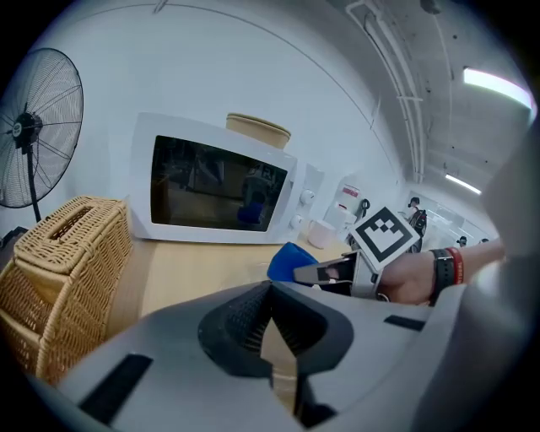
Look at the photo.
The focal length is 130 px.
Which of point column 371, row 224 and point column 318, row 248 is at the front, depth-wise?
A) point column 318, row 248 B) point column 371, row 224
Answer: B
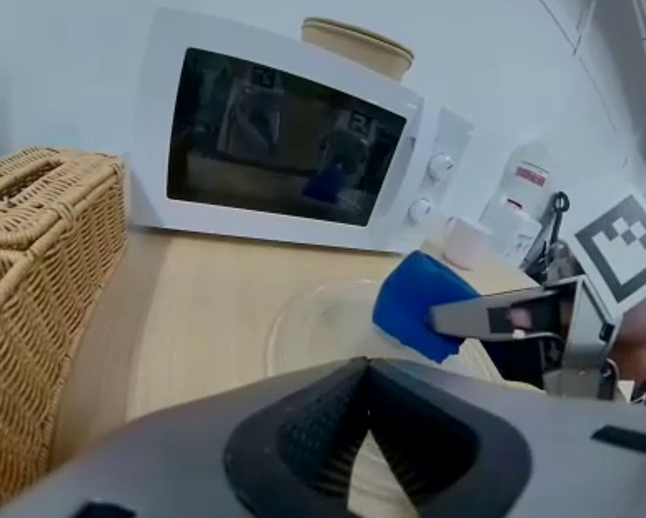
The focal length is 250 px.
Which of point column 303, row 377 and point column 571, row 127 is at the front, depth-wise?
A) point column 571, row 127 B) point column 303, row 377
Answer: B
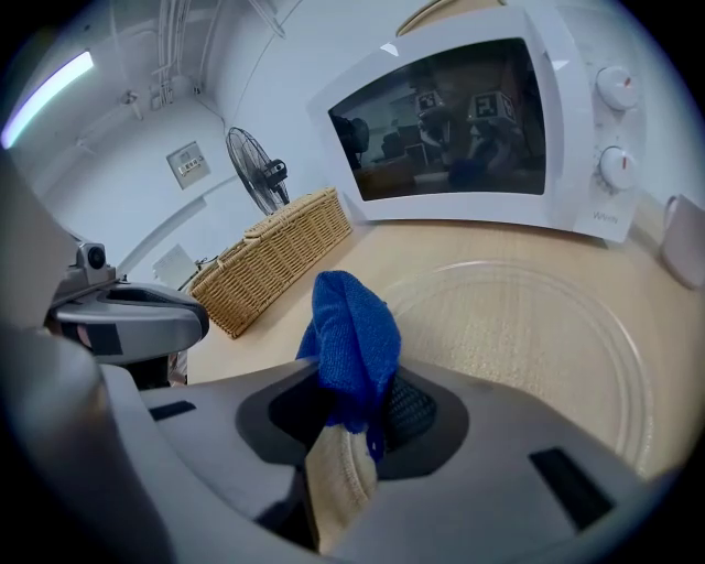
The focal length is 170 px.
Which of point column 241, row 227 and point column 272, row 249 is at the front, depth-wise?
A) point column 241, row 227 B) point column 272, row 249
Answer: B
